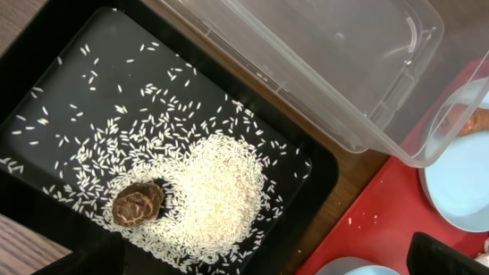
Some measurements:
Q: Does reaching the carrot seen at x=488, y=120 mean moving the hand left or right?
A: right
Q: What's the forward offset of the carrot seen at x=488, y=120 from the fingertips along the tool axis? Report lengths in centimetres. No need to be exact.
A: 24 centimetres
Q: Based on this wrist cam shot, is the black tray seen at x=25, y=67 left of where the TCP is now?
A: yes
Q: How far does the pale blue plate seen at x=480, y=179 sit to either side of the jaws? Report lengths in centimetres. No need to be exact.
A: 27 centimetres to the right
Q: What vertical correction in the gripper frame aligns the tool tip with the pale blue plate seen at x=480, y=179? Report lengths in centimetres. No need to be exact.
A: 13 centimetres down
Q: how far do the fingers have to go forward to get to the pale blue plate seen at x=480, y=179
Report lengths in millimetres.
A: 241 millimetres
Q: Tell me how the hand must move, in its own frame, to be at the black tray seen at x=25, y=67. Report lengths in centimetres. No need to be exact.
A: 18 centimetres to the left, 3 centimetres up and 15 centimetres forward
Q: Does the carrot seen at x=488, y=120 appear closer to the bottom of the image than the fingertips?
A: no
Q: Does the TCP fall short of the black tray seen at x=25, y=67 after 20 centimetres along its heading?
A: no
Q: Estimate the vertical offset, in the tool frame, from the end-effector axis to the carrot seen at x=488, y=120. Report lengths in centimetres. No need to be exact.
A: 5 centimetres down
